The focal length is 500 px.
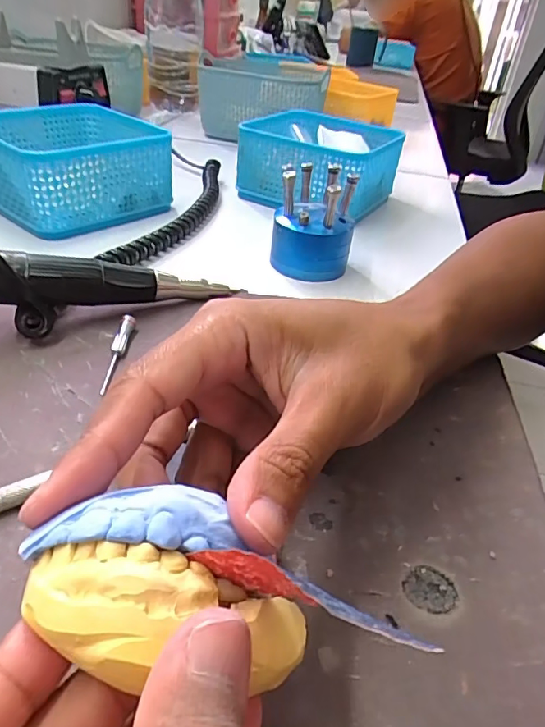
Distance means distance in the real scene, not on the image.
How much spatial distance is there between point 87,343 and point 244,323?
14.2 centimetres

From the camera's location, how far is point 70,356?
0.870 feet

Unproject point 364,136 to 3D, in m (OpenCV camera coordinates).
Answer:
(0.095, -0.235, 0.522)

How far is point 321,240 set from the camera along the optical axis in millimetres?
351

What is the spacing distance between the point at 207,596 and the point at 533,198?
185.9 centimetres

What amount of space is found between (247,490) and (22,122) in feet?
1.485

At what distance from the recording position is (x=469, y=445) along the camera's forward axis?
24.1 centimetres

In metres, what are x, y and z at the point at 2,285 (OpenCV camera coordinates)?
(-0.137, -0.040, 0.256)

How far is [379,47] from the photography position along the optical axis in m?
1.503

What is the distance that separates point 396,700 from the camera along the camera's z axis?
0.150 meters

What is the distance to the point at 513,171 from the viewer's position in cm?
213.0

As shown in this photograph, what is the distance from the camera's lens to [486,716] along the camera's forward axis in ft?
0.485

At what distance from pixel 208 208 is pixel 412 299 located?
27.7 cm

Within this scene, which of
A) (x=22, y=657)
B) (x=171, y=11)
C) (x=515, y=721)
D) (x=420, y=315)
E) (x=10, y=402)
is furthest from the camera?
(x=171, y=11)

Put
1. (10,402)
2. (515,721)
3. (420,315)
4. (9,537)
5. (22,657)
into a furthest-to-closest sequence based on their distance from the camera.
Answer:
(10,402) → (420,315) → (9,537) → (515,721) → (22,657)

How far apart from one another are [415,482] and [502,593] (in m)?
0.053

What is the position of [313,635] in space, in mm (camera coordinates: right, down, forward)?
(13, 87, 162)

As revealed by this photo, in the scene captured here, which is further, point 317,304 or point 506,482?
point 506,482

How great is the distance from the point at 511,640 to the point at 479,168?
7.293 feet

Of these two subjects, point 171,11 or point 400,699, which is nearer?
point 400,699

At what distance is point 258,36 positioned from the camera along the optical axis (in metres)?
1.341

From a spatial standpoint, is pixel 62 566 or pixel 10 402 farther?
pixel 10 402

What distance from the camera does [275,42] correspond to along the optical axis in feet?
4.781
